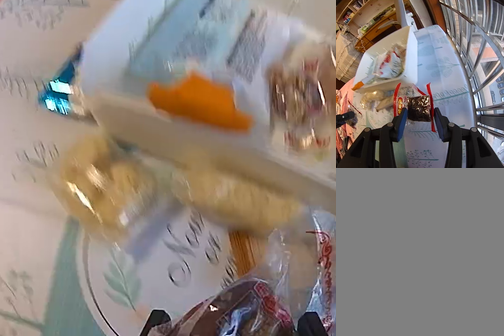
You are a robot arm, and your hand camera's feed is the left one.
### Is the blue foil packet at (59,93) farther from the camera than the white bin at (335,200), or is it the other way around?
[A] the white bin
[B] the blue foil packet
B

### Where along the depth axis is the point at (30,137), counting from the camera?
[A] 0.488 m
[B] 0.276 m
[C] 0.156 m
B

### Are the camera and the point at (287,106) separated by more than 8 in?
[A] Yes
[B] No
A

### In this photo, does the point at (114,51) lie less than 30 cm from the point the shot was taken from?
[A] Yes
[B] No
A

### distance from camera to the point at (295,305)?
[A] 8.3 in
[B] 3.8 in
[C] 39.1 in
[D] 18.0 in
B

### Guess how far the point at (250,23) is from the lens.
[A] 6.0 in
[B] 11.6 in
B

